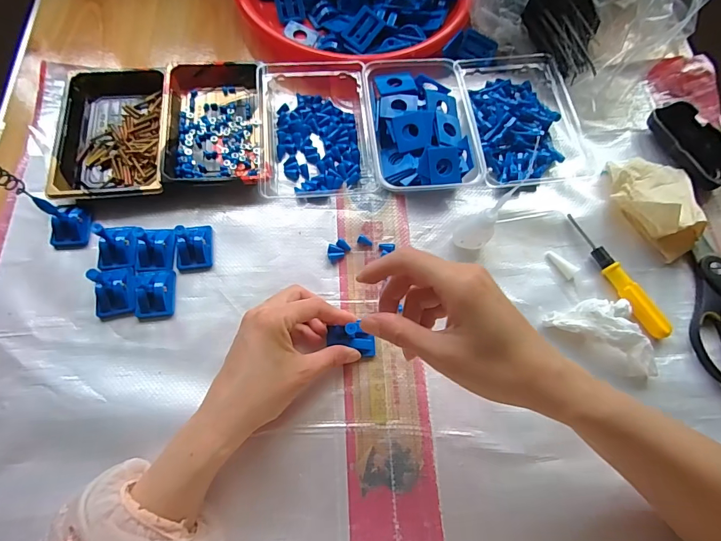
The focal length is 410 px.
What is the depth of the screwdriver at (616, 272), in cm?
40.4
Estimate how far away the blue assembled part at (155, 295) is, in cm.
37.5
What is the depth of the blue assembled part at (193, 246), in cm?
38.3
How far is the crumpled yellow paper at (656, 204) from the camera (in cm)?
42.1
